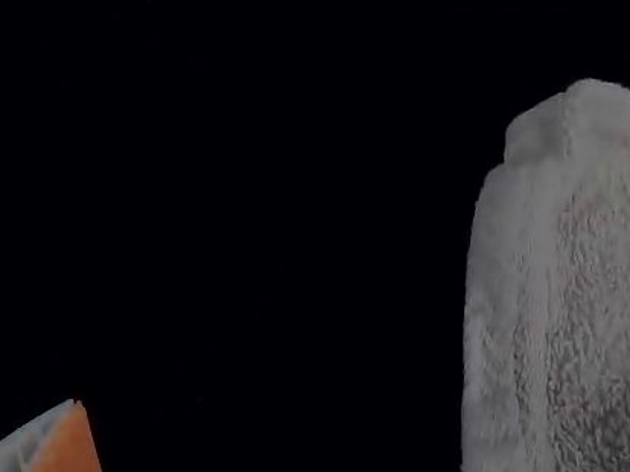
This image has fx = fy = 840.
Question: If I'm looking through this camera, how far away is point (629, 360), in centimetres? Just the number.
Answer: 16.0

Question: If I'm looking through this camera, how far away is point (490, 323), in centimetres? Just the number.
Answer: 16.4

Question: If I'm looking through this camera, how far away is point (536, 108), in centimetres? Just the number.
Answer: 18.4

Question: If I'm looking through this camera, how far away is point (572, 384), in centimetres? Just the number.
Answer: 15.8

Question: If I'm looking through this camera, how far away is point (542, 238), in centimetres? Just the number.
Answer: 17.1

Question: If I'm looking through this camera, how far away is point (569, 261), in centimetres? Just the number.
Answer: 16.9

